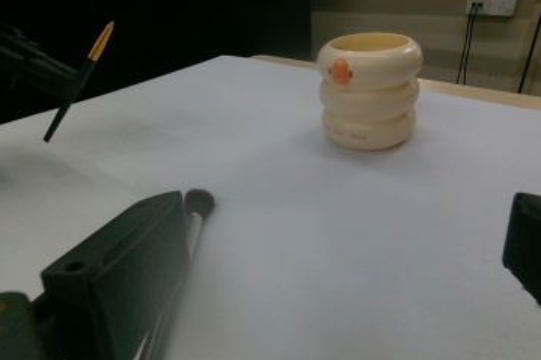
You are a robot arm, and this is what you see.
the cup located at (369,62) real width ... 9.6 cm
